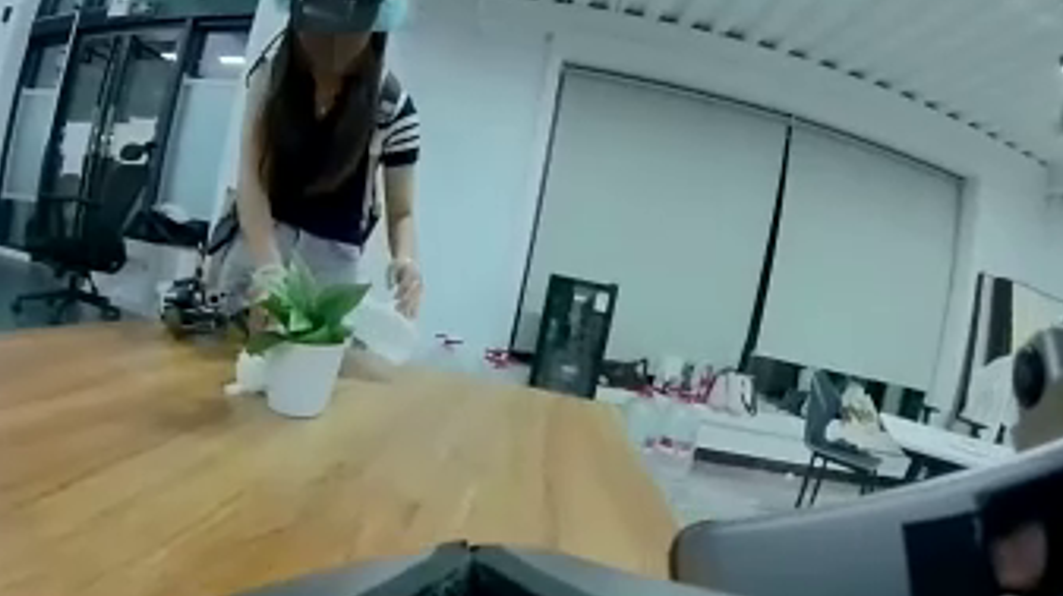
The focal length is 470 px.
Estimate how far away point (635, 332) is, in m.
3.376
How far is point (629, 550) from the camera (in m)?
0.409
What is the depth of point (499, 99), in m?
3.307
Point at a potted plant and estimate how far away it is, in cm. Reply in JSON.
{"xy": [304, 316], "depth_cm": 56.6}
